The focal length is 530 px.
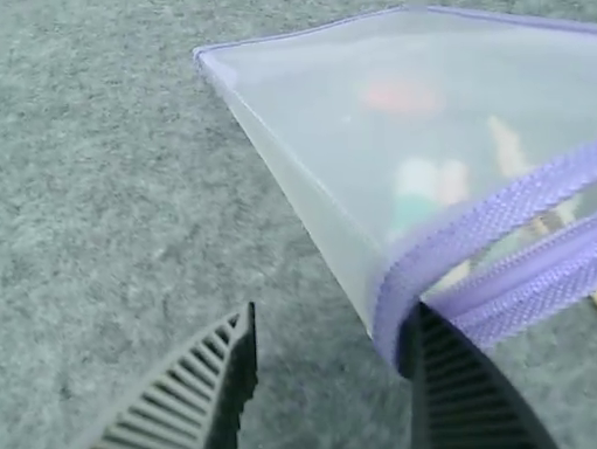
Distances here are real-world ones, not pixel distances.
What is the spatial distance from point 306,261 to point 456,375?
13.2cm

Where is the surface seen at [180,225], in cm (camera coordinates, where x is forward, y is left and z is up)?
(23.7, 5.3, 0.0)

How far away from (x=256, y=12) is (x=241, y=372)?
0.901ft

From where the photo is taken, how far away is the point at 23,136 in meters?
0.27

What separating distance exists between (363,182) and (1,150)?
184mm

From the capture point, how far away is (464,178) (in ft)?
0.69

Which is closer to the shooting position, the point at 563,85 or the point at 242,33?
the point at 563,85

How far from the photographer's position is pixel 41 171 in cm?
25.8

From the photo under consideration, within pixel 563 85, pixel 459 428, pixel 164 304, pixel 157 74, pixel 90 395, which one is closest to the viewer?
pixel 459 428

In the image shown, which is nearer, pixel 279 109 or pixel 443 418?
pixel 443 418

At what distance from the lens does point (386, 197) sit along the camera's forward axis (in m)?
0.21

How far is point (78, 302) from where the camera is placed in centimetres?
21.6

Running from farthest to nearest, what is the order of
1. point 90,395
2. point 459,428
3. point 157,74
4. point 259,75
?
point 157,74
point 259,75
point 90,395
point 459,428

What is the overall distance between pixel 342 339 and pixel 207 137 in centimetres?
12.7

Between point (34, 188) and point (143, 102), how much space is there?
72mm

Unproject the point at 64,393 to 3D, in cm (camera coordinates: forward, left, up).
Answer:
(19.4, 8.6, -6.2)

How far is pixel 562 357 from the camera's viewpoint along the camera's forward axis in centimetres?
19.8

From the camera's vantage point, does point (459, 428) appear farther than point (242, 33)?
No

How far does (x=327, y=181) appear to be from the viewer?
21.5cm

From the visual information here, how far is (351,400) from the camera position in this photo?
19.0 cm

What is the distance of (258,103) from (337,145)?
0.157 feet

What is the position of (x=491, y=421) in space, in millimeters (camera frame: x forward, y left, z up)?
(84, -31, -31)

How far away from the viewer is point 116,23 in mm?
326
